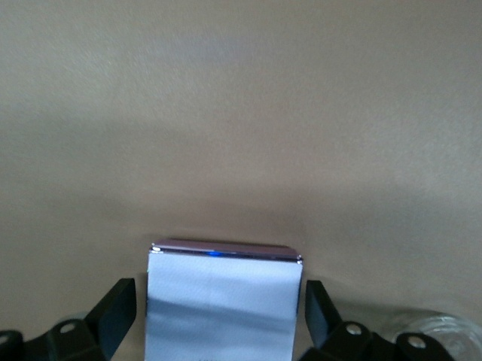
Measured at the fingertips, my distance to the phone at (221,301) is 2.3 centimetres.
